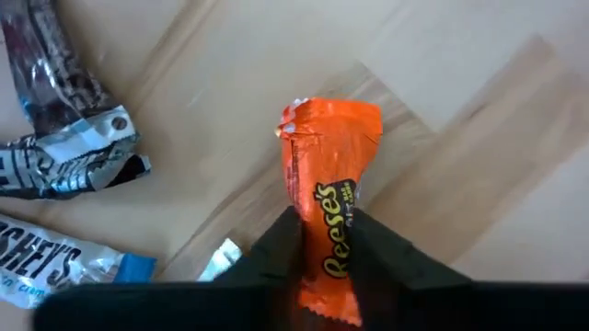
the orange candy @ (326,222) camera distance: 0.091m.
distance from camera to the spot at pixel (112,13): 0.109m.
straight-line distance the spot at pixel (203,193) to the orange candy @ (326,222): 0.055m.
